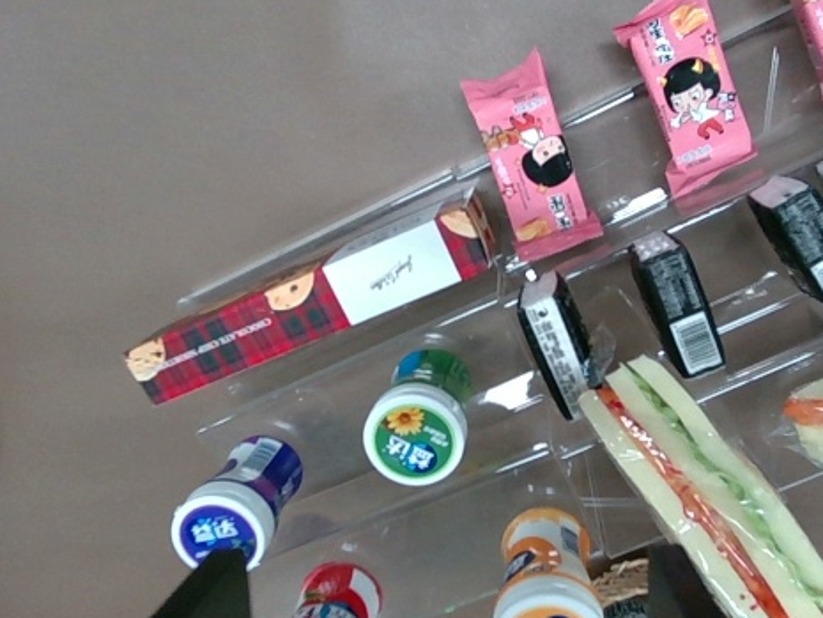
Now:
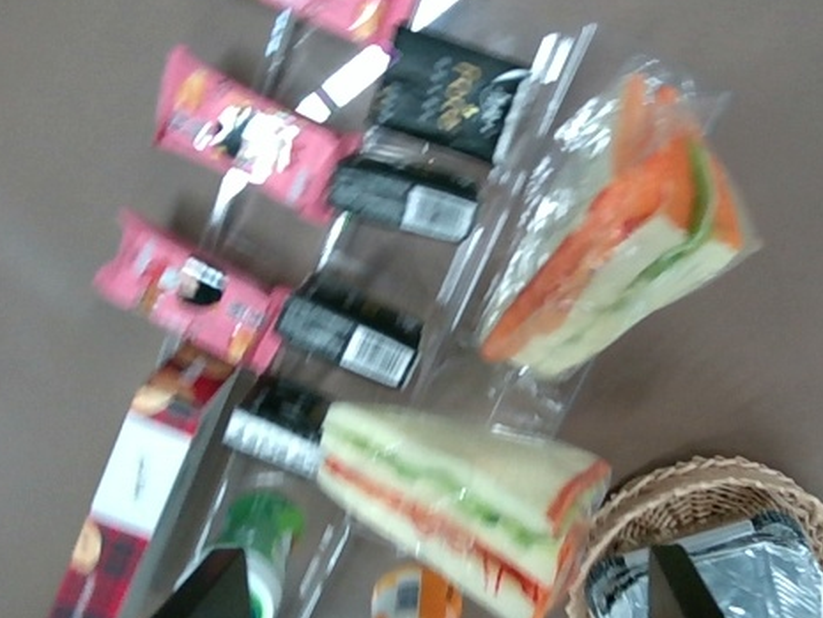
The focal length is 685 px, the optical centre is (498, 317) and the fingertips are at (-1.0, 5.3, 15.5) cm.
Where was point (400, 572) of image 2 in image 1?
[563, 516]
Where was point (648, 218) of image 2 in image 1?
out of view
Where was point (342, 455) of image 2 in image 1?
[633, 401]
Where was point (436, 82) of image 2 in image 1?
out of view
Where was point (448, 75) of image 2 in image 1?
out of view
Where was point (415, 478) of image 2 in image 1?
[709, 471]
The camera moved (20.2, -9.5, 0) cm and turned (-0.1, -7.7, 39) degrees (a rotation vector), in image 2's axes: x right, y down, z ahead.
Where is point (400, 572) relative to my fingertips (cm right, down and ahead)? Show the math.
Same point in image 1: (563, 516)
Lens distortion: small
Corrected for the turn = (563, 516) rotated by (0.1, 7.7, -39) degrees = (766, 403)
Parallax in x = 766 - 400 = 366 px
Pixels from centre = 766 - 498 = 268 px
Depth = (focal length · move right - pixels from centre · move ahead) / parallax = (685 · 20.2 - 268 · 0) / 366 = (13837 - 0) / 366 = 13837 / 366 = 37.8 cm
Right of the camera = (x - centre x) · depth / focal length = (400 - 498) · 37.8 / 685 = -5.4 cm
Down from the camera = (y - centre y) · depth / focal length = (572 - 317) · 37.8 / 685 = 14.1 cm
Offset = (right, down, depth) - fingertips = (-5.4, 14.1, 37.8) - (-1.0, 5.3, 15.5) = (-4.4, 8.8, 22.3) cm
If I closed now, would that point be between the fingertips? no
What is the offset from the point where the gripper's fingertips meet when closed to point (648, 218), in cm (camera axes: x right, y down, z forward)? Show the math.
Same point in image 1: out of view, so can't triangulate
Depth ≈ 23.4 cm
Right of the camera = (x - centre x) · depth / focal length = (648 - 498) · 23.4 / 685 = 5.1 cm
Down from the camera = (y - centre y) · depth / focal length = (218 - 317) · 23.4 / 685 = -3.4 cm
Offset = (right, down, depth) - fingertips = (5.1, -3.4, 23.4) - (-1.0, 5.3, 15.5) = (6.1, -8.7, 7.9) cm
If I closed now, would that point be between the fingertips? no
